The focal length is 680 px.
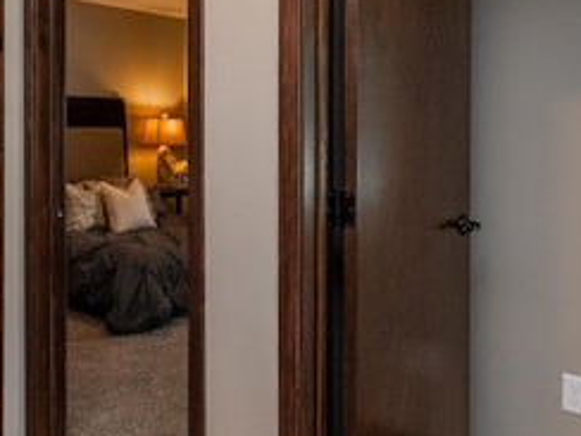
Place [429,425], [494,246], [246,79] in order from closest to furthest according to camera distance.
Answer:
1. [246,79]
2. [429,425]
3. [494,246]

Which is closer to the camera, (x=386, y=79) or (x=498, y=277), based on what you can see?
(x=386, y=79)

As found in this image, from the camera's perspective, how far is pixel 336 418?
1764 millimetres

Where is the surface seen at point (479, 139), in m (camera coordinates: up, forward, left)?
(0.30, 2.60, -0.68)

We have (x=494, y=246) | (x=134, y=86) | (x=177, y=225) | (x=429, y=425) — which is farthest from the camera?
(x=134, y=86)

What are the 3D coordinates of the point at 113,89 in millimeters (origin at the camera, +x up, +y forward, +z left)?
(1228, 6153, 1696)

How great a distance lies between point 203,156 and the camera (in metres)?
1.75

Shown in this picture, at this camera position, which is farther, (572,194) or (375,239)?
(572,194)

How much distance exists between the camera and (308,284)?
5.28 feet

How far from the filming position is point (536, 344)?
2.57 m

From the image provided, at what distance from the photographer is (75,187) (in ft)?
16.0

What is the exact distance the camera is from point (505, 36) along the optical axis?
2.49 meters

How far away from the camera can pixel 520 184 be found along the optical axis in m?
2.53

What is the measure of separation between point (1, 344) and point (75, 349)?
59.3 inches

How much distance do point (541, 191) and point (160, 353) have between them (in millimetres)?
2234

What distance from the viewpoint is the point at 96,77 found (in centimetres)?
599

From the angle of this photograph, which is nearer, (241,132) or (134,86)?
(241,132)

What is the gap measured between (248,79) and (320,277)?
499mm

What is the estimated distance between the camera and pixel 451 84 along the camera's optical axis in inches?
82.3

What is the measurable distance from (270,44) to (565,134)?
1.29 m

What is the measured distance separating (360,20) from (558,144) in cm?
116

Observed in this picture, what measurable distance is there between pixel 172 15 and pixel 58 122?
4.55m

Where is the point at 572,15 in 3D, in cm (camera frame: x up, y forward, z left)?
(69, 235, -93)
